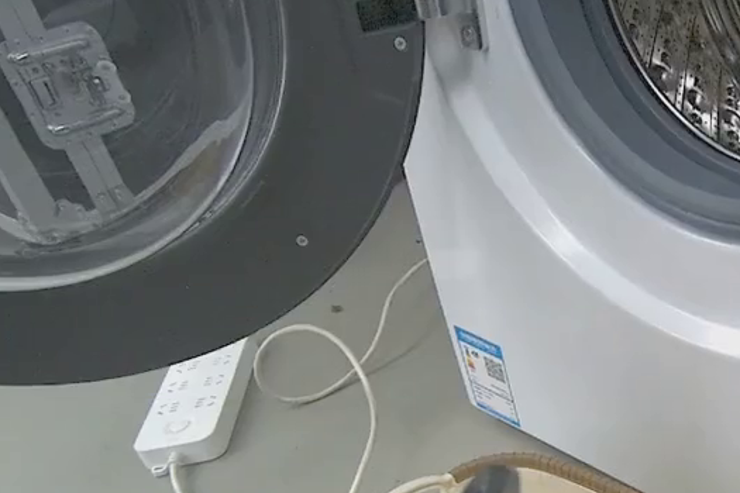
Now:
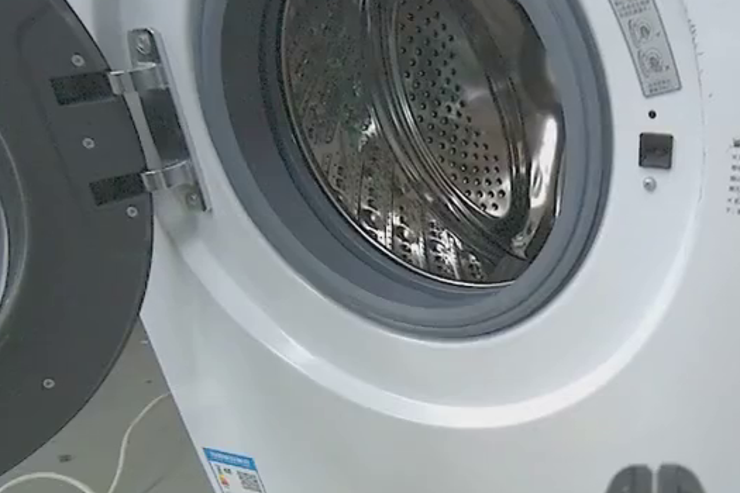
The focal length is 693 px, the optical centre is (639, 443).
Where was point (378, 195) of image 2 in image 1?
[673, 48]
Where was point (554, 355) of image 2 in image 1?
out of view
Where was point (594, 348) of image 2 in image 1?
out of view
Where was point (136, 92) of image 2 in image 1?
out of view
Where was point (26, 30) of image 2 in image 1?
out of view
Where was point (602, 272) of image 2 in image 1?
out of view
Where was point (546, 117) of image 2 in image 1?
out of view
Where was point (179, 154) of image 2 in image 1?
out of view
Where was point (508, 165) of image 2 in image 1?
out of view
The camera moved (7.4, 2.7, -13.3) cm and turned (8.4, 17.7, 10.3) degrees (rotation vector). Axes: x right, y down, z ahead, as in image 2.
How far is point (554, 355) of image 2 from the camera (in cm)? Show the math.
Match in image 1: out of view, so can't triangulate
Depth ~ 57.3 cm
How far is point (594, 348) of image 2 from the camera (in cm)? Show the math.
Match in image 1: out of view, so can't triangulate
Depth ~ 55.6 cm
